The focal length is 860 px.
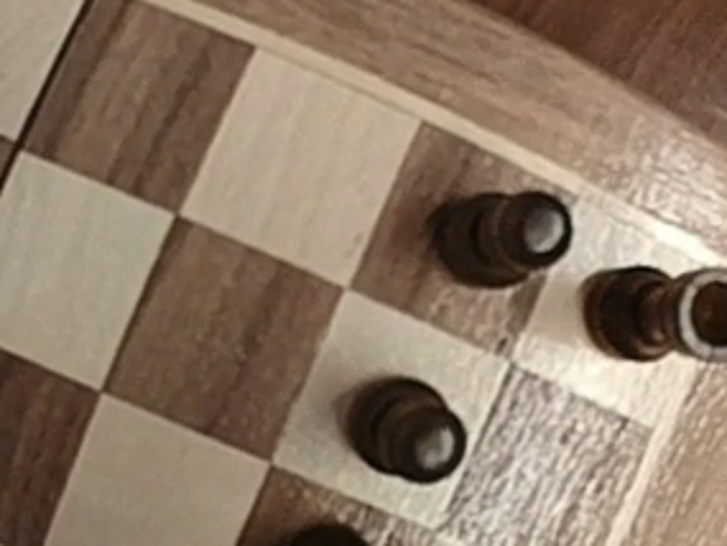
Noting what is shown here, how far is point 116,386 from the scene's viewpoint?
13.1cm

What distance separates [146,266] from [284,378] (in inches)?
1.11

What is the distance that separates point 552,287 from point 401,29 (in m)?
0.050

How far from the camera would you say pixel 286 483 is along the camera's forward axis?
134 mm

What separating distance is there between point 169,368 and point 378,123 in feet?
0.170

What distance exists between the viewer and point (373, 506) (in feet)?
0.446

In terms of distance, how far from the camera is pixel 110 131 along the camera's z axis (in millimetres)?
133

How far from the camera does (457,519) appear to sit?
13.8 centimetres

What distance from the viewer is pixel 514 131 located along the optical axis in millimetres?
142

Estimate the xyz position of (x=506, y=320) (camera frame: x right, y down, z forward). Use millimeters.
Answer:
(24, 8, 140)

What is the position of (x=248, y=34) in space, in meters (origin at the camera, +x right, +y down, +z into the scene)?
(-0.018, -0.039, 0.137)

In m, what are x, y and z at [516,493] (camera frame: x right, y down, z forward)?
(0.026, 0.037, 0.139)

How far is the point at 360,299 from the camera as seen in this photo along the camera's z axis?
137 mm

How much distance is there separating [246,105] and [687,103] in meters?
0.096

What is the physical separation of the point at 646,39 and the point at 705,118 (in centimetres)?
2.1

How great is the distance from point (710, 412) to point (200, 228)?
9.4 cm

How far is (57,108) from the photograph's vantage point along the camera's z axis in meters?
0.132

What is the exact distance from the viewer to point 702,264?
0.480 feet
